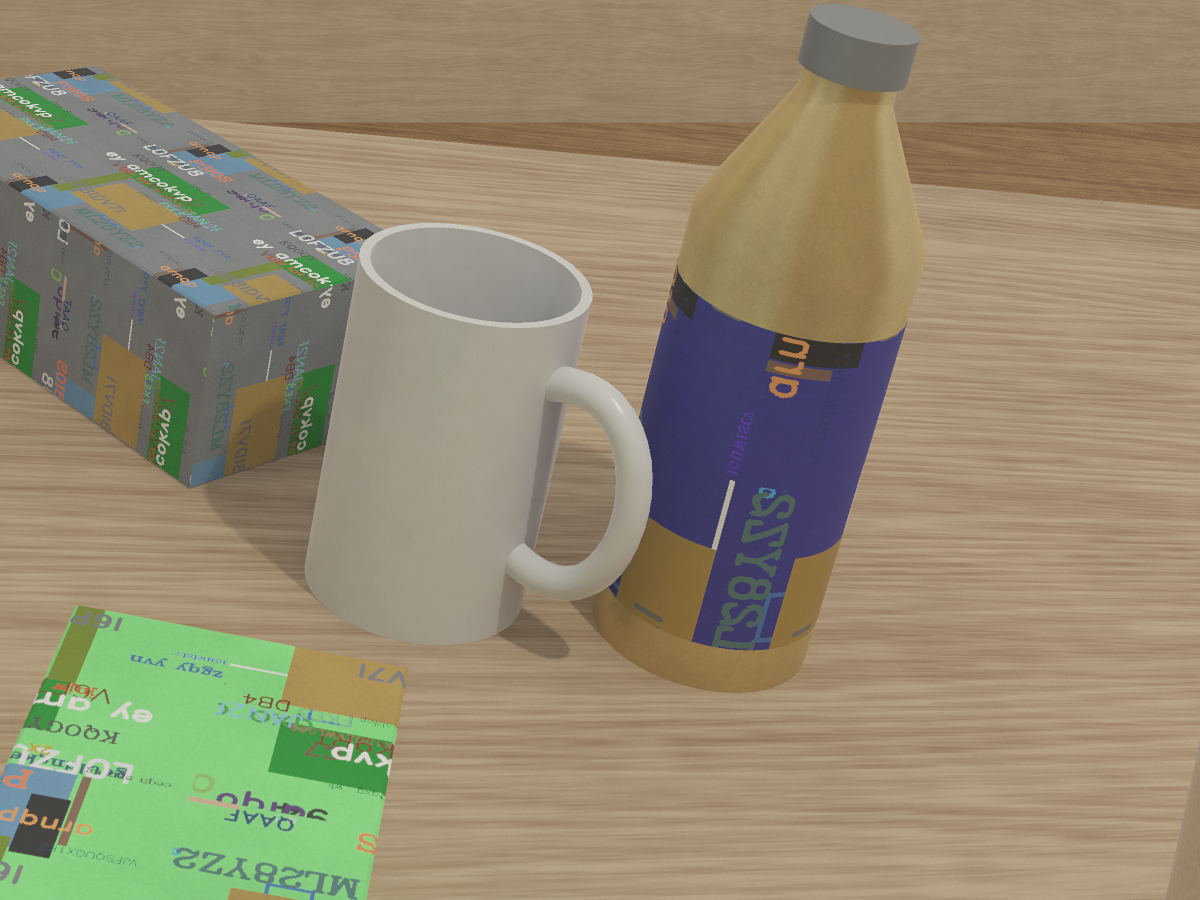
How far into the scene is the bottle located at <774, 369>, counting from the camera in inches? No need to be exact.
24
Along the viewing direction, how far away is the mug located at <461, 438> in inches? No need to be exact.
24
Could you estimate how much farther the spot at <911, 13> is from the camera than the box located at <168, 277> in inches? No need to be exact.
120
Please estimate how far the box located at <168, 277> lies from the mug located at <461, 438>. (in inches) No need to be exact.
5
